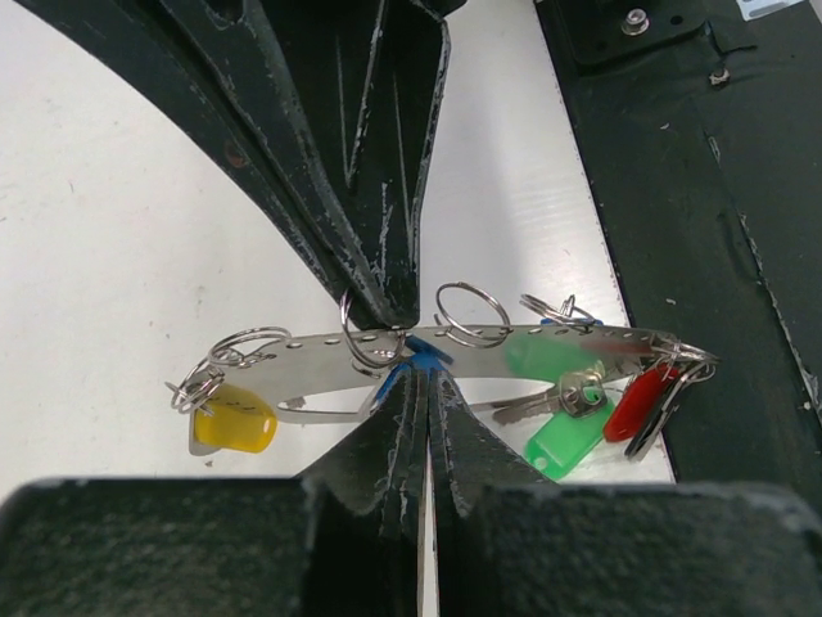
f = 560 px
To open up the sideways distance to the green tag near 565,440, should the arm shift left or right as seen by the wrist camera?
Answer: left
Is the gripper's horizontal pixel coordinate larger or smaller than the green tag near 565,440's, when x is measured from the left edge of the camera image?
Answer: smaller
